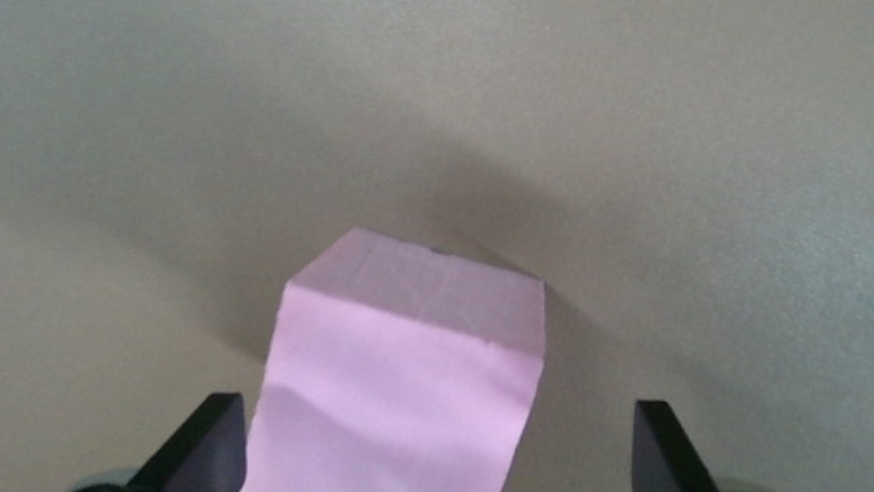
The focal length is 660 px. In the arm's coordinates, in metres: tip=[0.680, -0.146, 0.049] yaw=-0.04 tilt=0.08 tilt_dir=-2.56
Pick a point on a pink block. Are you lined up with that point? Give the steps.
Pink block: at (405, 359)
Where the gripper would land: (440, 433)
Error right in the image ≈ -0.007 m
Error up in the image ≈ 0.023 m
Image right, in the arm's axes = (cos(yaw), sin(yaw)) = (cos(-0.04), sin(-0.04)) = (0.999, -0.040)
Image up, in the arm's axes = (-sin(yaw), cos(yaw)) = (0.040, 0.999)
Move = error right * image right + error up * image up = -0.007 * (0.999, -0.040) + 0.023 * (0.040, 0.999) = (-0.006, 0.023) m
New position = tip + move = (0.680, -0.146) + (-0.006, 0.023) = (0.674, -0.123) m
Length of the move = sqrt((-0.006)^2 + 0.023^2) = 0.024 m
Lined up (within 0.02 m)? 0.024 >= 0.02, so no
